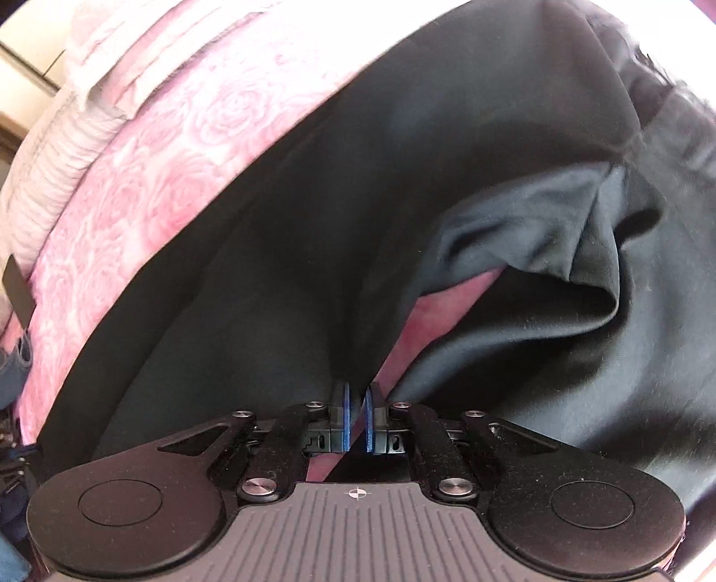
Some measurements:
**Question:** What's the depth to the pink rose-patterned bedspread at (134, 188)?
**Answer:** I'd say 13.4 inches.

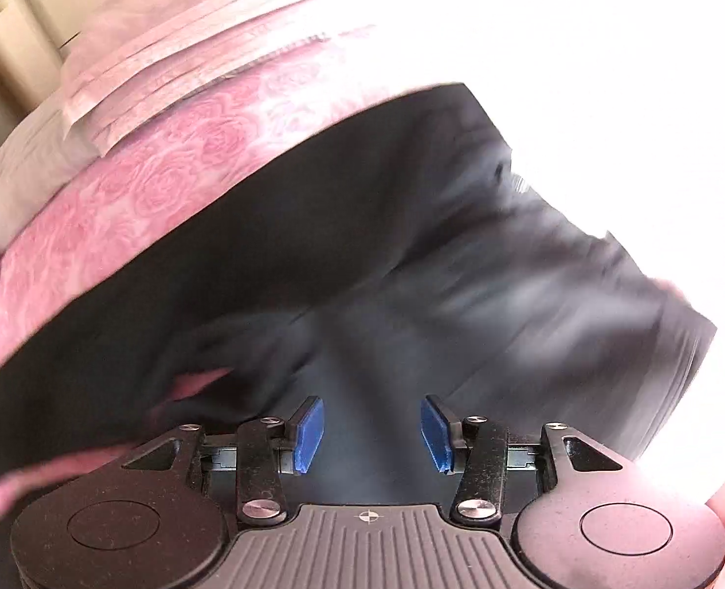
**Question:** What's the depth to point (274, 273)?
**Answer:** I'd say 12.6 inches.

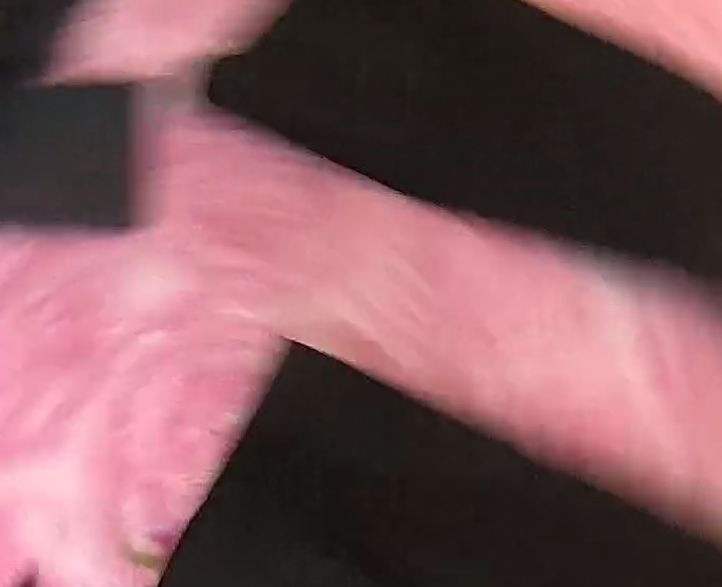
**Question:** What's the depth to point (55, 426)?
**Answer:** I'd say 11.3 inches.

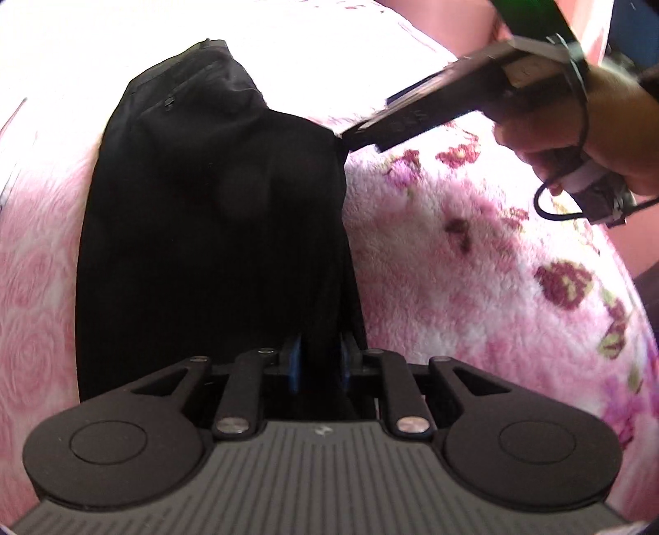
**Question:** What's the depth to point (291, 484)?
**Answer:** I'd say 1.8 inches.

